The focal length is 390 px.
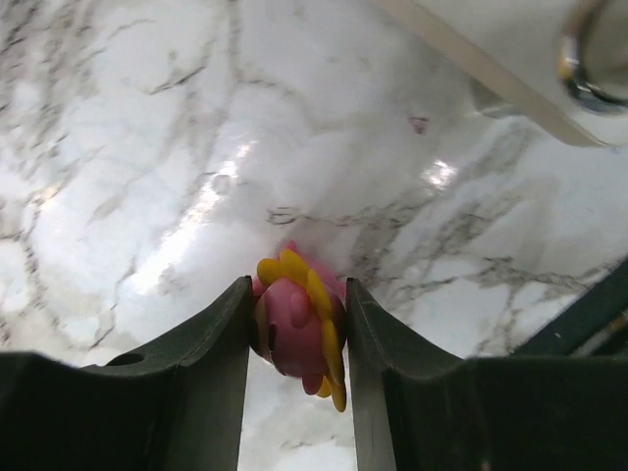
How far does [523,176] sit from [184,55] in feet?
0.488

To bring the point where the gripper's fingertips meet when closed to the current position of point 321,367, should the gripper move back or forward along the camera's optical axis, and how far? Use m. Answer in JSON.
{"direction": "back", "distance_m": 0.019}

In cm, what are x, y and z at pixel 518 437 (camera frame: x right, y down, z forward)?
(1.6, 1.6, 3.0)

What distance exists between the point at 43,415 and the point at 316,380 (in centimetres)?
10.6

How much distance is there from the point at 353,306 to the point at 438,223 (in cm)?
7.2

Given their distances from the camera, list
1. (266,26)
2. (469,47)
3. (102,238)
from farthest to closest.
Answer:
(102,238), (266,26), (469,47)

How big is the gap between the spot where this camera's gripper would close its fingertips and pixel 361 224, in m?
0.041

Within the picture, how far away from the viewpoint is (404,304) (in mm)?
177

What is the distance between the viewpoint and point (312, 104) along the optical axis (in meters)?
0.157

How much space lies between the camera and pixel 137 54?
0.154 m

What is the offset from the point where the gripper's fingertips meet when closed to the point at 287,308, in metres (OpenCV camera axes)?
(-0.004, 0.004, -0.019)

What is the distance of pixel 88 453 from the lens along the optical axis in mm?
44

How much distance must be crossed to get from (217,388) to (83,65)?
0.146 metres

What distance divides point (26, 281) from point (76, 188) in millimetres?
53

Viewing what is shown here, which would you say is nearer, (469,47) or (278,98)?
(469,47)

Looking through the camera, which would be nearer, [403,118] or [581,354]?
[403,118]

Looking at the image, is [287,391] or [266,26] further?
[287,391]

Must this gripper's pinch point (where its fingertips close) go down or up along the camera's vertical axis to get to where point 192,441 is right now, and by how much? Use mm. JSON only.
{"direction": "down", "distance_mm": 18}

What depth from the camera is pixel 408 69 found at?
153mm

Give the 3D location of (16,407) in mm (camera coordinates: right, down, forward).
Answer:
(-26, 15, 33)

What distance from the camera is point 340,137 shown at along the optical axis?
0.160 metres

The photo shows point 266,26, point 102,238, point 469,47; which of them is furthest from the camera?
point 102,238

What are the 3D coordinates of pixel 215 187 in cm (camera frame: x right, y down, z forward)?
(-4.4, -2.3, 16.6)

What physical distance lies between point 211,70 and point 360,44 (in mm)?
61

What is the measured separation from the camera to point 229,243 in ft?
0.565

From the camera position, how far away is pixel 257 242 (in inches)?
6.76

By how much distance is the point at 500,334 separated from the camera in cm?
18.0
